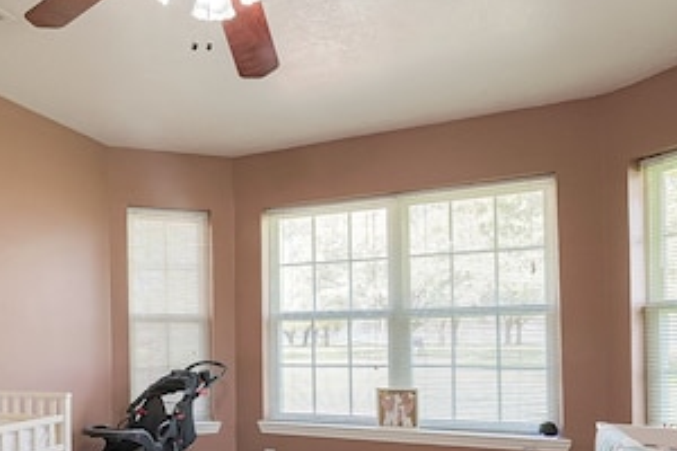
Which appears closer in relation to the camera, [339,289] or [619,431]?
[619,431]

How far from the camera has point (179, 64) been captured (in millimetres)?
2681

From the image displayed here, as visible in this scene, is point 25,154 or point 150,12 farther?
point 25,154

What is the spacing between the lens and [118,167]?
363 centimetres

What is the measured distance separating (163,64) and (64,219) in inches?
46.6

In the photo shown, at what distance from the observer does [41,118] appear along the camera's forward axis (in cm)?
308

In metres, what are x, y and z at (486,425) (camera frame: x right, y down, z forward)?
(0.87, 1.24, 3.38)

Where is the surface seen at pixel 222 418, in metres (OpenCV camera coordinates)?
(-0.83, 1.38, 3.61)

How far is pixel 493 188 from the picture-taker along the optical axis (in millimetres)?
3637

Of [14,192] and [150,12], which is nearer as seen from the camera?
[150,12]

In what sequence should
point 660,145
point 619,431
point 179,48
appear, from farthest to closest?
point 660,145 → point 179,48 → point 619,431

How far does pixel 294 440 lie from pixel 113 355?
1365mm

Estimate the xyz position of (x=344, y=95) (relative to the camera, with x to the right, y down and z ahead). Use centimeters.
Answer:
(-2, -67, 321)

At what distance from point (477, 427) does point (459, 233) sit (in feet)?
3.95

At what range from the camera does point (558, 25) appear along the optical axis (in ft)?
8.89

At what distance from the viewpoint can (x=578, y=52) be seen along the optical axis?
9.75 ft

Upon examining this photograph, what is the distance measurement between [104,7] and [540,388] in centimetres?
302

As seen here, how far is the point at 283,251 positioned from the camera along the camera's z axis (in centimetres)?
393

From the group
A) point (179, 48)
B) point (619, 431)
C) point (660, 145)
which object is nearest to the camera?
point (619, 431)

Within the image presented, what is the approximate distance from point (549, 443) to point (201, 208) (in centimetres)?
265

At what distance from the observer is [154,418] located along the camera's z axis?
290 cm

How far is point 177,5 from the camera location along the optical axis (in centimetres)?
223

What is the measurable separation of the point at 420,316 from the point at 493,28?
5.57 feet
